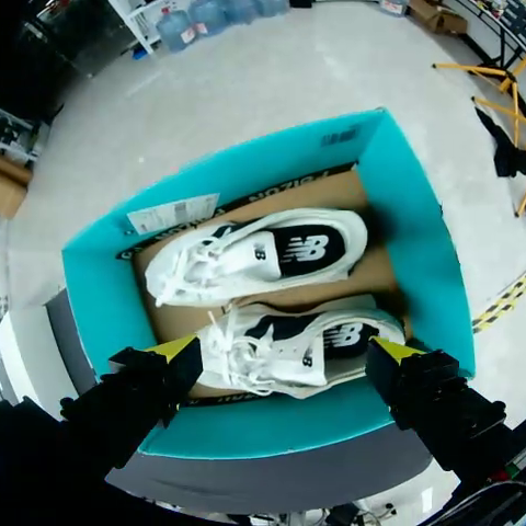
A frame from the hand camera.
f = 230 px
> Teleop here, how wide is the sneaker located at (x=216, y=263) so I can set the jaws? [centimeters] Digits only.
7.2
